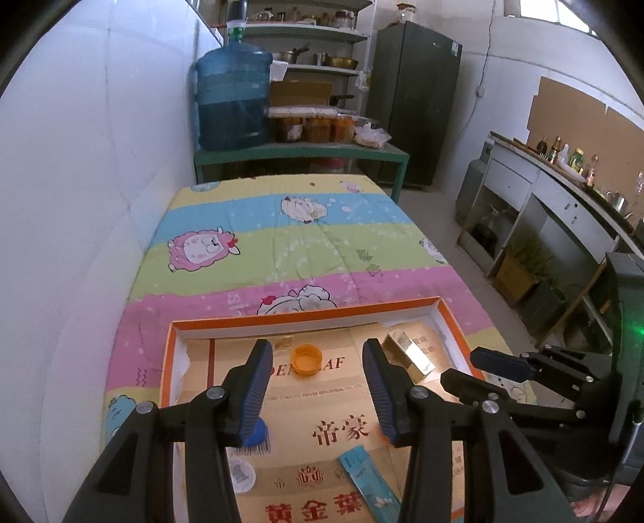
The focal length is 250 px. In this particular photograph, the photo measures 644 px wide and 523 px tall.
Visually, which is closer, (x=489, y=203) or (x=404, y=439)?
(x=404, y=439)

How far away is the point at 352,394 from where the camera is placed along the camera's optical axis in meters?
0.21

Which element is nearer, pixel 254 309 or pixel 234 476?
pixel 234 476

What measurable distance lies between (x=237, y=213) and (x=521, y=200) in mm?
1257

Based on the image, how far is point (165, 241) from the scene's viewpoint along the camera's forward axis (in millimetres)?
356

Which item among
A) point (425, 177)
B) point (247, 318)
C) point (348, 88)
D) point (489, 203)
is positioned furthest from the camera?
point (425, 177)

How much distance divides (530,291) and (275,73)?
1.62 m

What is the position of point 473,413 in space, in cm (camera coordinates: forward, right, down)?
(6.6, 5.5, 4.7)

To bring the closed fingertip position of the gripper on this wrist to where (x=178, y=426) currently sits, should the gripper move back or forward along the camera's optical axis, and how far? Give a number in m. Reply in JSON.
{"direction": "back", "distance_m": 0.068}

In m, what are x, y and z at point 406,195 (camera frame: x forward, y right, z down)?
(1.849, 0.721, -0.698)

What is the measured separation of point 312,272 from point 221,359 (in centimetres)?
16.3

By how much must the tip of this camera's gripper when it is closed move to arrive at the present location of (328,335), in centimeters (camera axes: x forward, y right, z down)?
(12.6, 1.0, 2.3)

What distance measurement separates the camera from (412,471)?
4.7cm

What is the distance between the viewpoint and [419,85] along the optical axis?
1.29m

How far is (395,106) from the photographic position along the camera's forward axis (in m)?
1.42

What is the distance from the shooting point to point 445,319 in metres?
0.26

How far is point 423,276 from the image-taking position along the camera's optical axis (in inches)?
13.54

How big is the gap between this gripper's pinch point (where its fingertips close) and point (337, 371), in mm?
110

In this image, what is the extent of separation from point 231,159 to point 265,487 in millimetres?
853

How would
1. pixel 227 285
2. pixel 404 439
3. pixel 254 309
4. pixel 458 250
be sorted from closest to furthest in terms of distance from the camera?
pixel 404 439, pixel 254 309, pixel 227 285, pixel 458 250

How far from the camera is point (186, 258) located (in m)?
0.33

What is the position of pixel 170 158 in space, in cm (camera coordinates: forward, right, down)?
(46.5, -35.8, -29.6)

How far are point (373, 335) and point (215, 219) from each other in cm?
33.3

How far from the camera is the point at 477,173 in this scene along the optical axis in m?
1.23

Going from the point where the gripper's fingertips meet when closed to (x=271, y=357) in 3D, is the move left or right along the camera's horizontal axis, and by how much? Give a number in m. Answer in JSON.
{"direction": "left", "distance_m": 0.023}

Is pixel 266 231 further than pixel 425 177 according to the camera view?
No

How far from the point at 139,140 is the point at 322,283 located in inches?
15.96
